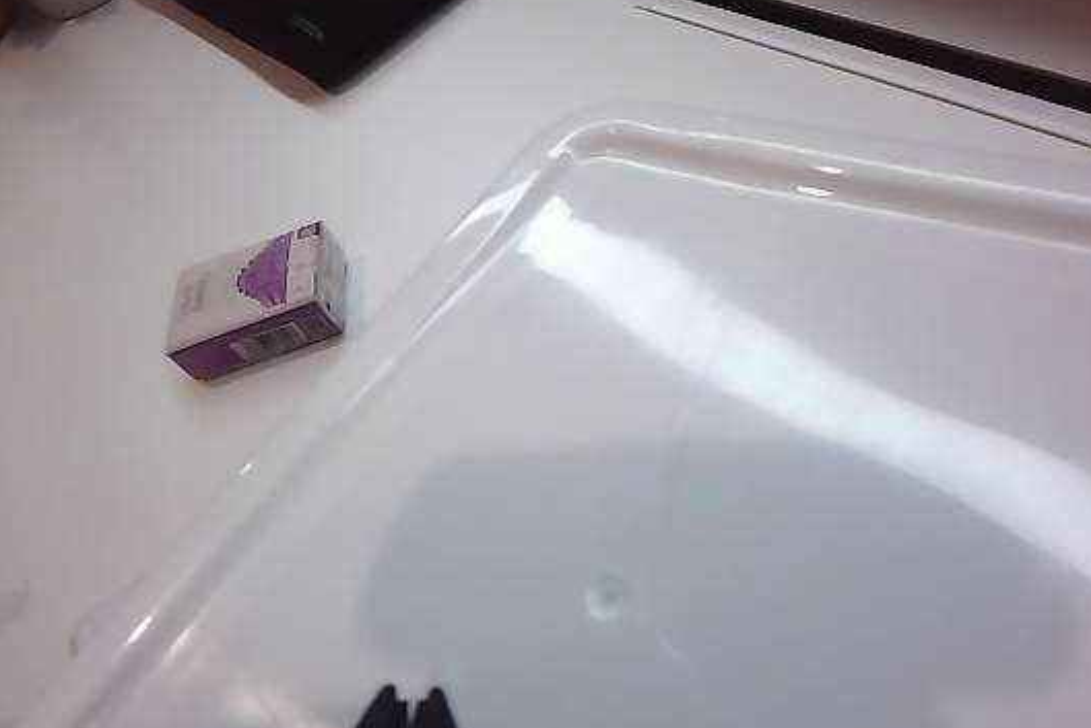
Physically, the white-and-purple box is about eight centimetres in length.
